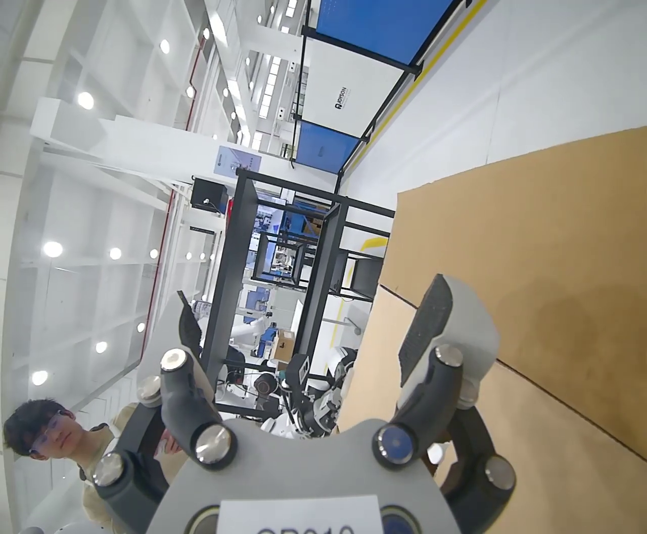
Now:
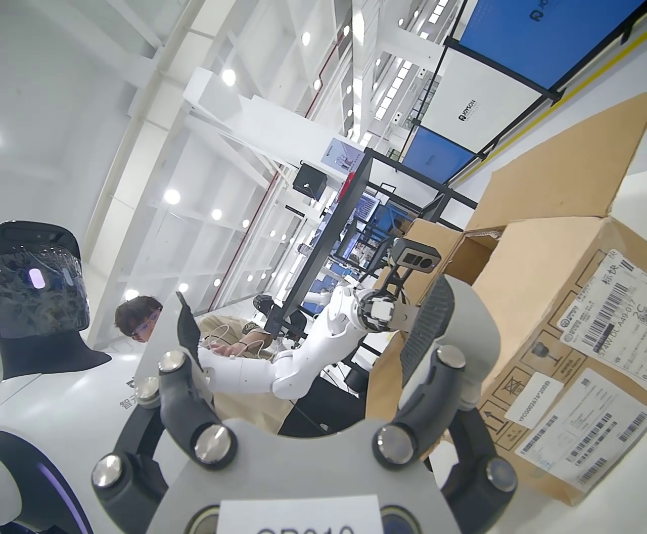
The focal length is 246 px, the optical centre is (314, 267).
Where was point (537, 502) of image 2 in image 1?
out of view
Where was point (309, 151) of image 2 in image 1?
[198, 165]
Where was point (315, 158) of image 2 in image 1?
[207, 170]
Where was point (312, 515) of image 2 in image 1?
on the gripper
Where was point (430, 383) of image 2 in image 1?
on the gripper
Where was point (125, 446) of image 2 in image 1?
on the gripper
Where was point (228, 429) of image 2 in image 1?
on the gripper
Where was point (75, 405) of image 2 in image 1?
out of view
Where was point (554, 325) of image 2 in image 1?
out of view
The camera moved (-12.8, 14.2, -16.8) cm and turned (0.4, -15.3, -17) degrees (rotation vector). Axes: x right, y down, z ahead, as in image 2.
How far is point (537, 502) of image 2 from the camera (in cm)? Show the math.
In image 1: out of view, so can't triangulate
Estimated depth ≈ 24.3 cm
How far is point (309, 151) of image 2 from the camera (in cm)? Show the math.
In image 1: (198, 165)
Lens distortion: small
With the camera's turn undone = (198, 165) rotated by (-0.4, 15.3, 17) degrees = (301, 156)
Shift in x = 301 − 309 = -8 px, too small to triangulate
Estimated depth ≈ 371.5 cm
